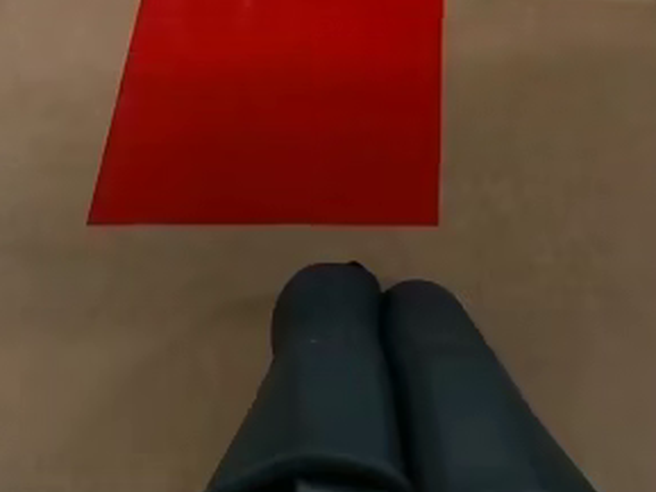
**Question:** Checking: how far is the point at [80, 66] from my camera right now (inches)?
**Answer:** Its depth is about 5.0 in.

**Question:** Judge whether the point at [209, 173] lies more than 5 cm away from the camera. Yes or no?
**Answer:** yes

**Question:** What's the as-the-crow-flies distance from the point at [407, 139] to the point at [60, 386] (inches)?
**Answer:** My estimate is 2.2 in.

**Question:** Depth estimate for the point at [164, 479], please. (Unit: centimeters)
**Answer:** It's roughly 9.3 cm from the lens.

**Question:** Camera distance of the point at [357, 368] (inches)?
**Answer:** It's about 2.9 in away.

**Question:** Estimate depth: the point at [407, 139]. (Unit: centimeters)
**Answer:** Roughly 12.2 cm from the viewpoint.

